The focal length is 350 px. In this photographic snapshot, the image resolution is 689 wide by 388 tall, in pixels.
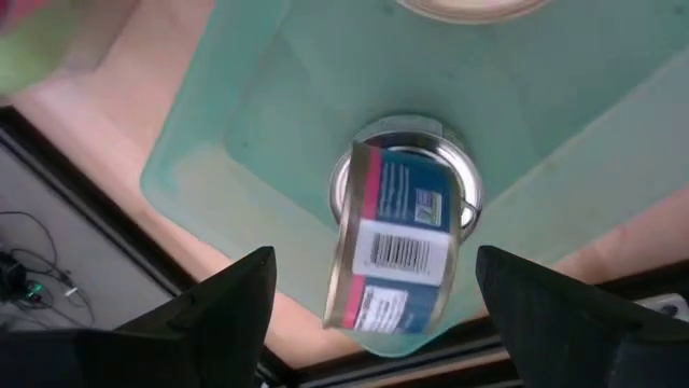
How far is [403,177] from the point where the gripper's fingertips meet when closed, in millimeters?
57

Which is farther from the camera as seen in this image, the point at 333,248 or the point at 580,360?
the point at 333,248

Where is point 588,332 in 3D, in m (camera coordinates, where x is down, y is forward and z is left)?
(0.025, 0.065, -0.046)

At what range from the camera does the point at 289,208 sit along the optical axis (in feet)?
0.859

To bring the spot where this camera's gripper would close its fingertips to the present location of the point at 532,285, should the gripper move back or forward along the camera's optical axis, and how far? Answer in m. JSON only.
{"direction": "back", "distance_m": 0.028}

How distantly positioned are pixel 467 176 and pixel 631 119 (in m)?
0.095

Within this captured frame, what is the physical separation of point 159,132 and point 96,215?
0.107 m

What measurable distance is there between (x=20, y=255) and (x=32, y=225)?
0.056 meters

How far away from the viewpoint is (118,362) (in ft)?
0.141

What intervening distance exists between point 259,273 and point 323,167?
0.504ft

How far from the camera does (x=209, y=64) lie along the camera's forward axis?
8.42 inches

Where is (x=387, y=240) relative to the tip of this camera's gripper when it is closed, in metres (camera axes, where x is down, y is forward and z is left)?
(-0.001, 0.039, -0.007)

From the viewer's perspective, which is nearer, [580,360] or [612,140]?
[580,360]

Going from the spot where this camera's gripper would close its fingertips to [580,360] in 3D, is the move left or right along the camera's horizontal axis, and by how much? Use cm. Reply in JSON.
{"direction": "right", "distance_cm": 3.6}

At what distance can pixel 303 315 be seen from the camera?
325 millimetres

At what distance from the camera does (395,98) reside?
0.674 feet

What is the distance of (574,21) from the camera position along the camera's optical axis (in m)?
0.171

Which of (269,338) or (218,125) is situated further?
(269,338)

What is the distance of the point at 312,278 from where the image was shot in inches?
11.68

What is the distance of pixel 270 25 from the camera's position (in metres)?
0.196

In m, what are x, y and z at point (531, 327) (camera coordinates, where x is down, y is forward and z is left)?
(0.031, 0.082, -0.044)

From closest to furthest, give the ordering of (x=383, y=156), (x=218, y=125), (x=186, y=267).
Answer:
(x=383, y=156) → (x=218, y=125) → (x=186, y=267)

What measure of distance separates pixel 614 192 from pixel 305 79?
0.201 metres

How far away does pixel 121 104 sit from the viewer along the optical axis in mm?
240

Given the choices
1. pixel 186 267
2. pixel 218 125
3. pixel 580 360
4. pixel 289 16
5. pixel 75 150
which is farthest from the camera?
pixel 186 267

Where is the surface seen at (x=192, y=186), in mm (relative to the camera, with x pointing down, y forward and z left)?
(-8, 268, 119)
